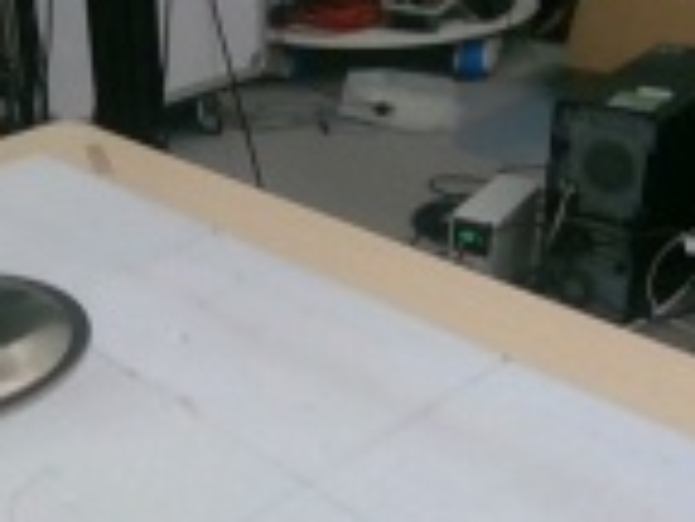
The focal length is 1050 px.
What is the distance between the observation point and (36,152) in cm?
78.0

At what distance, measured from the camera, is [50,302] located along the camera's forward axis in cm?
51.7

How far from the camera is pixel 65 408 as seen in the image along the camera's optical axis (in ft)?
1.456

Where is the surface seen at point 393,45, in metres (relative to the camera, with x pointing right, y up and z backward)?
(0.106, 0.575, -2.930)

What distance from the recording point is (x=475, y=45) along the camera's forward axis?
3062 mm

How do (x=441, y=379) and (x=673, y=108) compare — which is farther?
(x=673, y=108)

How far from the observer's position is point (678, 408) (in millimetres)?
466

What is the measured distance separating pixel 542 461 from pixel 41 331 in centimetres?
23.7

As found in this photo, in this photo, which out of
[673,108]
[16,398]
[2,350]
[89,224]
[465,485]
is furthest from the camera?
[673,108]

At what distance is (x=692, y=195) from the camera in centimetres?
184.3

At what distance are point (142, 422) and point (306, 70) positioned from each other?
9.094 ft

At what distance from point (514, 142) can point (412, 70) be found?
20.97 inches

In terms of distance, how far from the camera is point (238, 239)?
23.59 inches

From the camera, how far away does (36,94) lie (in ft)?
4.770

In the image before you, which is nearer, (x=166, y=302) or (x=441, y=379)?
(x=441, y=379)

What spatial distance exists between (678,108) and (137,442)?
1435 millimetres

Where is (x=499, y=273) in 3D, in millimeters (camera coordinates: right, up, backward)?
(243, -23, -1849)

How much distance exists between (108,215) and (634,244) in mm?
1266

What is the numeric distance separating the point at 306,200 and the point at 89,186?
1648mm

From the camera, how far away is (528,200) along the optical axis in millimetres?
1915

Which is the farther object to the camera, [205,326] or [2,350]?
[205,326]

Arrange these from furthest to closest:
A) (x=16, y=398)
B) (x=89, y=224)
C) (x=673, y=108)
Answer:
(x=673, y=108), (x=89, y=224), (x=16, y=398)

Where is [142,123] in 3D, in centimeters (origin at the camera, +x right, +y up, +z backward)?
(-31.5, 20.9, -158.1)
